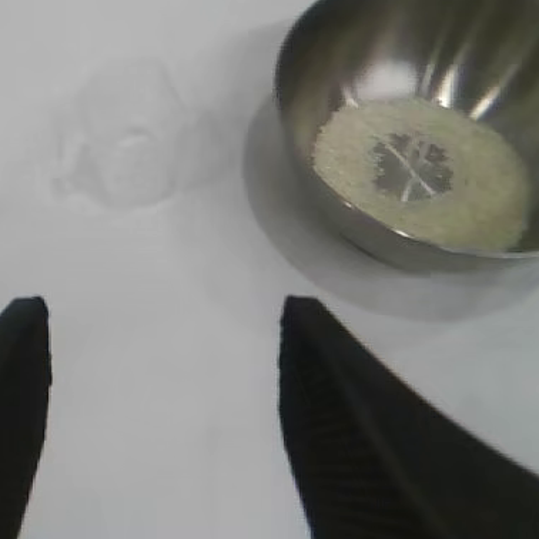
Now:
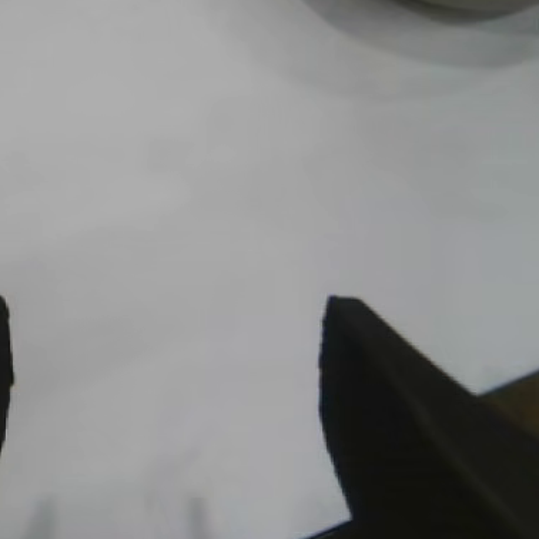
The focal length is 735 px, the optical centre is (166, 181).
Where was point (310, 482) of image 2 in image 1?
out of view
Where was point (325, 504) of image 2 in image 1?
out of view
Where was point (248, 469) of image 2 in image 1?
out of view
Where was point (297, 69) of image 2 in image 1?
[265, 319]
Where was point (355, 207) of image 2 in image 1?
hidden
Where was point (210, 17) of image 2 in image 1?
[183, 260]
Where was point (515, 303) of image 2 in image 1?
out of view
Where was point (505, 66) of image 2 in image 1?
[462, 323]
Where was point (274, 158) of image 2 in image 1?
[242, 421]
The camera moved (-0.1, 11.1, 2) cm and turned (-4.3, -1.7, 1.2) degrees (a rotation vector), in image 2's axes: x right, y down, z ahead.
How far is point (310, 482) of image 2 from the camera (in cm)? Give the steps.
Same point in image 1: out of view, so can't triangulate
Depth ≈ 31.2 cm
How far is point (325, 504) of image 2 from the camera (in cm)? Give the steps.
Same point in image 1: out of view, so can't triangulate
Depth ≈ 30.8 cm
